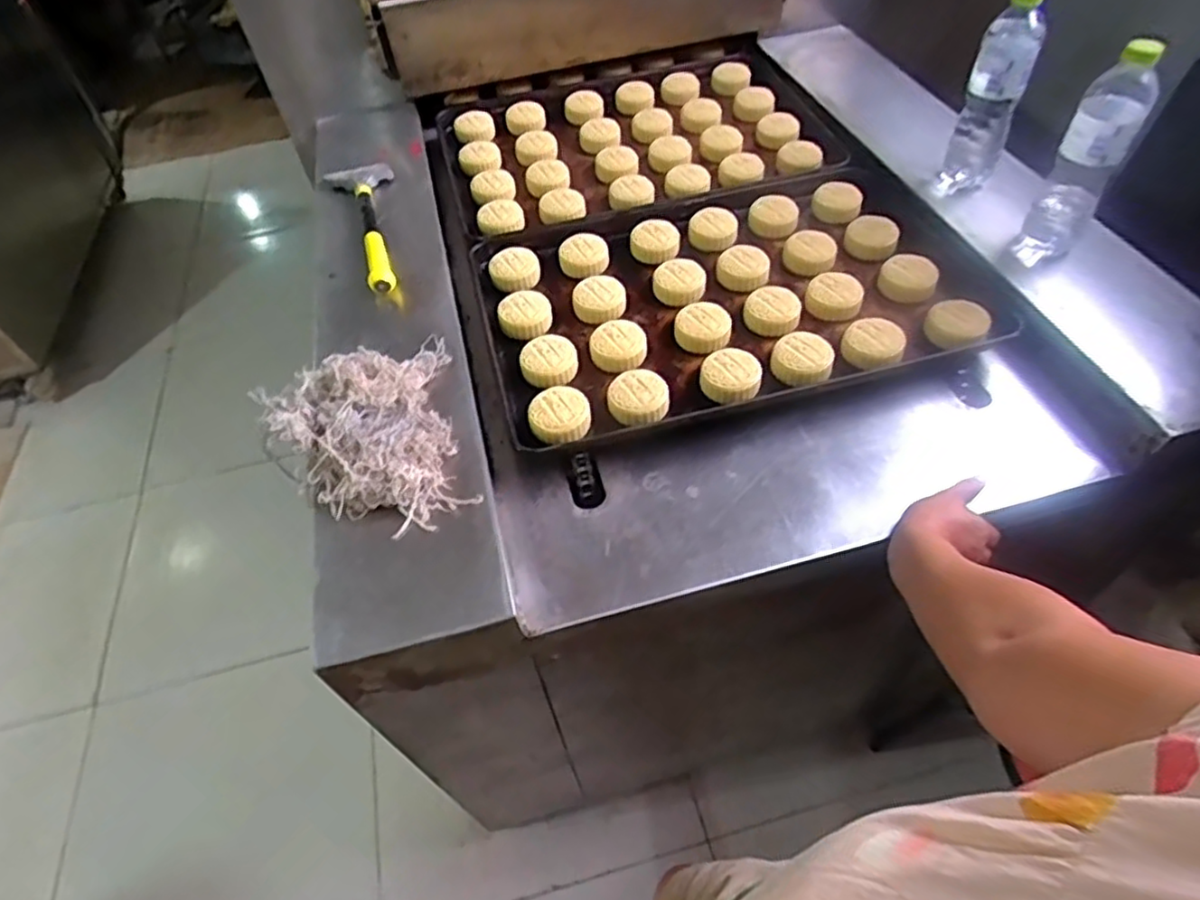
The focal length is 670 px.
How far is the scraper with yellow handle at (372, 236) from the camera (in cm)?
94.2
